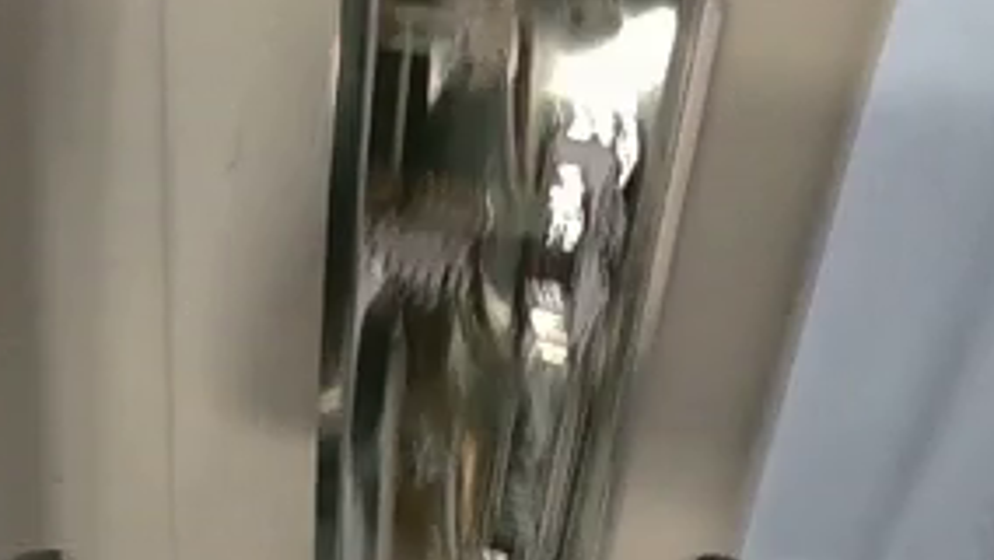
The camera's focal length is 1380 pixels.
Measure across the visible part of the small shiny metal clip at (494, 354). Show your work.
True size ≈ 3.4 cm
Edges: (327, 321), (625, 381)
Size in pixels = sqrt((625 - 327)^2 + (381 - 321)^2) = 304 px
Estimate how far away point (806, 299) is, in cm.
14.1
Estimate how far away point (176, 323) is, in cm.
16.5
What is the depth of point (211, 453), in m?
0.175
